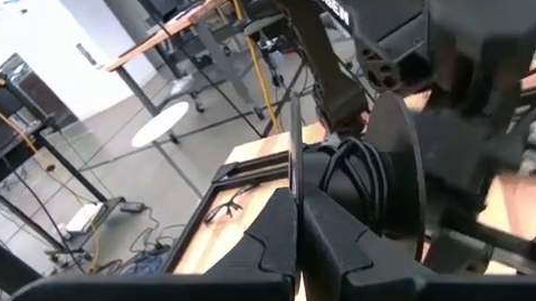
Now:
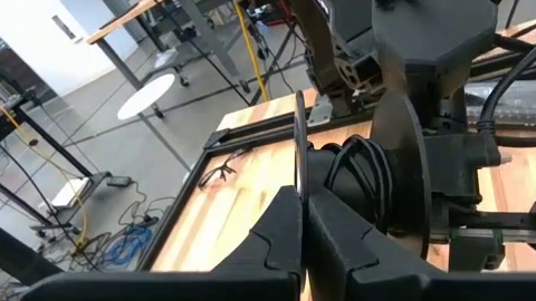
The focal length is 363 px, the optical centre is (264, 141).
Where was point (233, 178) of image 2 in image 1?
[240, 215]
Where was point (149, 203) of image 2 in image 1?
[160, 230]
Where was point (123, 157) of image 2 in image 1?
[137, 183]
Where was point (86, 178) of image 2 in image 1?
[100, 204]
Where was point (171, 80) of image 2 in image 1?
[186, 107]
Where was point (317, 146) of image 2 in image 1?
hidden
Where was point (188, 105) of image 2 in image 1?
[203, 131]
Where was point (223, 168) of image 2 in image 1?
[230, 205]
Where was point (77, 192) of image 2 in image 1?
[91, 217]
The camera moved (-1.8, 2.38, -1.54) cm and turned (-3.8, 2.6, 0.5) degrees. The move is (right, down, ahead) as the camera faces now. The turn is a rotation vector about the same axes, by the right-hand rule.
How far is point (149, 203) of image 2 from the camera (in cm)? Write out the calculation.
Match in image 1: (160, 230)
Lens distortion: small
With the camera's turn undone = (160, 230) rotated by (3.8, -2.6, -0.5) degrees = (144, 207)
Parallax in x = 144 - 149 = -5 px, too small to triangulate
Estimated depth ~ 245.6 cm
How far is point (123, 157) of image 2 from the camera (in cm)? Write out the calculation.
Match in image 1: (137, 183)
Lens distortion: small
With the camera's turn undone = (137, 183) rotated by (3.8, -2.6, -0.5) degrees = (119, 160)
Parallax in x = 119 - 123 = -4 px, too small to triangulate
Estimated depth ~ 328.7 cm
